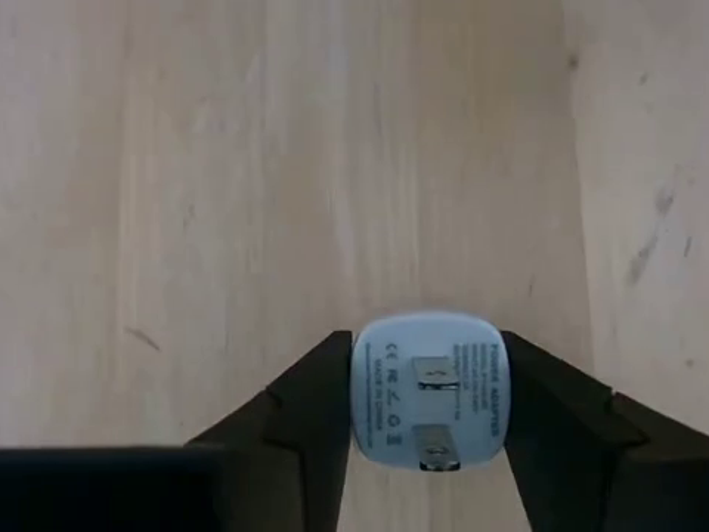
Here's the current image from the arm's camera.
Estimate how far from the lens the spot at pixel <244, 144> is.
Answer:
152 mm
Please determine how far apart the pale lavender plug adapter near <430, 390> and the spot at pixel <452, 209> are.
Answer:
66 mm
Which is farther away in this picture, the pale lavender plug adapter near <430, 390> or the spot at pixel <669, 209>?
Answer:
the spot at pixel <669, 209>
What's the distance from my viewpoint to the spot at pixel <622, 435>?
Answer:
59 mm
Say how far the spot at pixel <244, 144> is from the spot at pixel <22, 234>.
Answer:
77 mm
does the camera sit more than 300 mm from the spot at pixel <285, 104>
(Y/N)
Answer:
N
